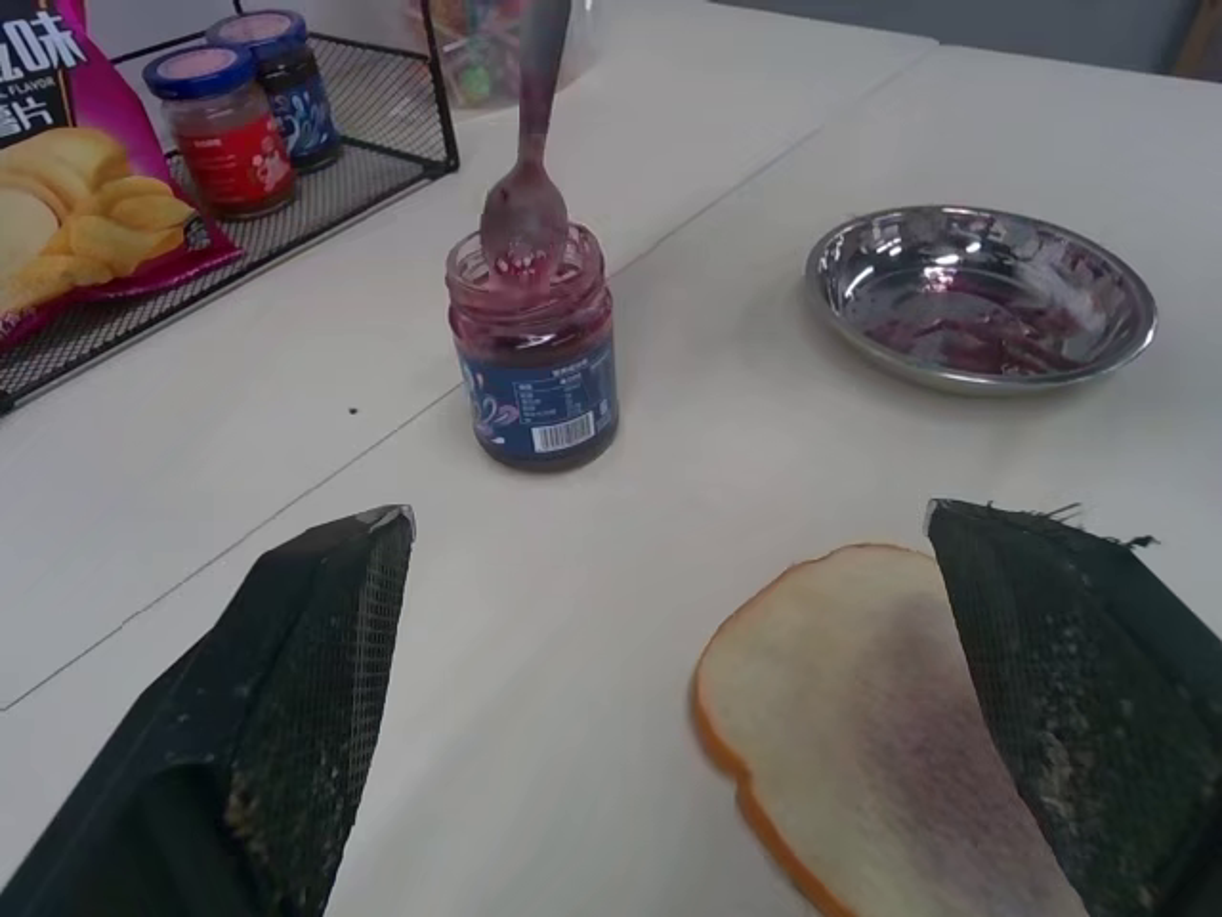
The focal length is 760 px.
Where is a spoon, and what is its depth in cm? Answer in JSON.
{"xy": [524, 224], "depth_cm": 24.1}
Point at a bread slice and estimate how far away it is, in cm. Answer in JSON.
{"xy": [833, 698], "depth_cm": 20.2}
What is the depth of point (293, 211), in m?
0.452
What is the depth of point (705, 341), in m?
0.340
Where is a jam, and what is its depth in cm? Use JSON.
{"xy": [537, 354], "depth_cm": 24.6}
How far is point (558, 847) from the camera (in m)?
0.191
